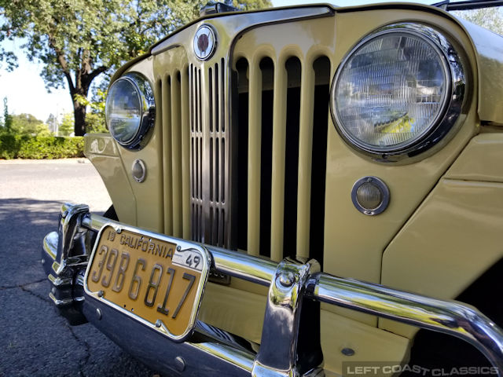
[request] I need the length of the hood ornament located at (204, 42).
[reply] 2.5 in
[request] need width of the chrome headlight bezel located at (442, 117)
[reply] 7.8 in
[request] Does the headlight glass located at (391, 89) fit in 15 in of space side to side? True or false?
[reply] True
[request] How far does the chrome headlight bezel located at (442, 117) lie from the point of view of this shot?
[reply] 30.3 in
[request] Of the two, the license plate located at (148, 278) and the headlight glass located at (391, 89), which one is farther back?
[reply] The license plate
